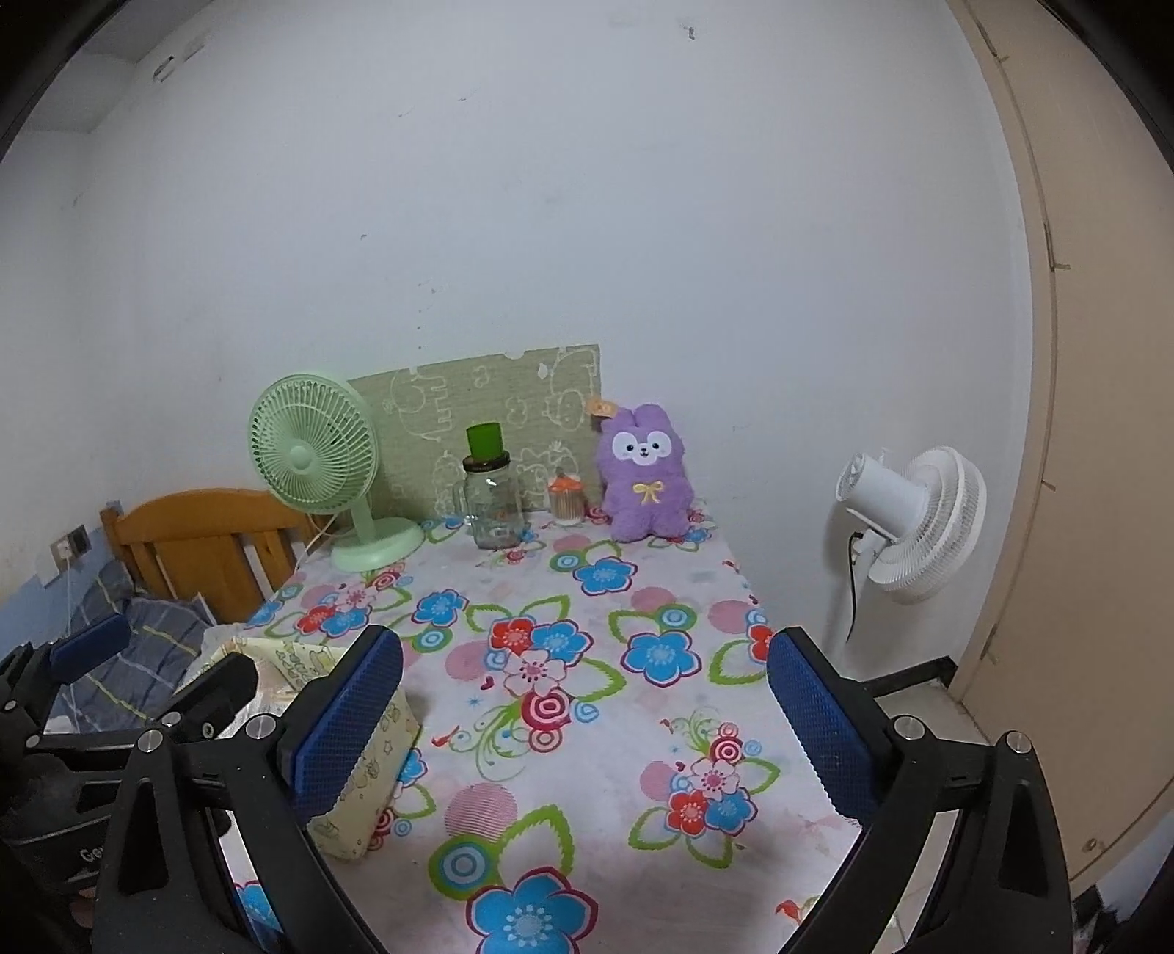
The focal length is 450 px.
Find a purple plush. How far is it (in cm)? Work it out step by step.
Position in the image: (637, 459)
Edge pixels: (603, 478), (683, 467)
Apparent span = √((683 - 603)² + (478 - 467)²) = 81 px
Real span ≈ 12.6 cm
Depth = focal length × real span / apparent span = 450 × 12.6 / 81 = 70.0 cm
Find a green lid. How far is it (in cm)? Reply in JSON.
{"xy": [486, 445], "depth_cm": 64.2}
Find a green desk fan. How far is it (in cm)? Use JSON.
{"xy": [312, 428], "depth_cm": 52.8}
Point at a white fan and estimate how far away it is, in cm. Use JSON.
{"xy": [923, 514], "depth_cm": 59.5}
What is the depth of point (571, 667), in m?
0.436
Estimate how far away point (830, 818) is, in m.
0.234
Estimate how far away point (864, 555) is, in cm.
68.0
